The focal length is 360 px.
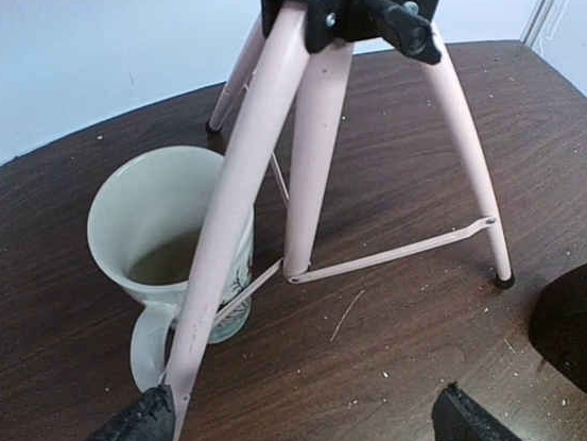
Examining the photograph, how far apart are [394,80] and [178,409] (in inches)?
19.79

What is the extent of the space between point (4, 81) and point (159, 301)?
377mm

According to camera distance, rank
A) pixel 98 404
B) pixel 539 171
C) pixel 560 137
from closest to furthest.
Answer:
pixel 98 404
pixel 539 171
pixel 560 137

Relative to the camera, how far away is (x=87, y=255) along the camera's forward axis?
12.21 inches

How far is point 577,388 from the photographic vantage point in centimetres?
25.4

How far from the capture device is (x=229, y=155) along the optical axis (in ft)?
0.337

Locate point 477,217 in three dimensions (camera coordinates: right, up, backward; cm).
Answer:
(20.4, 0.4, -36.3)

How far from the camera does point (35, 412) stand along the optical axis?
0.223 m

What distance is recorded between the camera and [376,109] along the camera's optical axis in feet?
1.470

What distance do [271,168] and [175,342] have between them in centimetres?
27.3

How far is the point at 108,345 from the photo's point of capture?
0.870ft

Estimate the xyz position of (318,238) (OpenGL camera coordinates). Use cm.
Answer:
(2.4, -1.7, -33.6)

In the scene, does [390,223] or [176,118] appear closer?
[390,223]

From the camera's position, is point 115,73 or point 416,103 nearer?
point 115,73

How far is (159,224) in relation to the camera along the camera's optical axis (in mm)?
236

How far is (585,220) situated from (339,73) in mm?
456

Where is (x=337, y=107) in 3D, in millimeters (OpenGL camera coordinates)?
(18, 46, -140)

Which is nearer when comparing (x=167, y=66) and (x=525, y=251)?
(x=525, y=251)

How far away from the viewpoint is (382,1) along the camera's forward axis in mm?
78

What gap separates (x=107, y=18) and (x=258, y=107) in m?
0.370

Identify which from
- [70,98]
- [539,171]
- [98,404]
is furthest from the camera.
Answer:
[539,171]

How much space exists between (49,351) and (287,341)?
216 millimetres

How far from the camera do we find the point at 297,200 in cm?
18.9
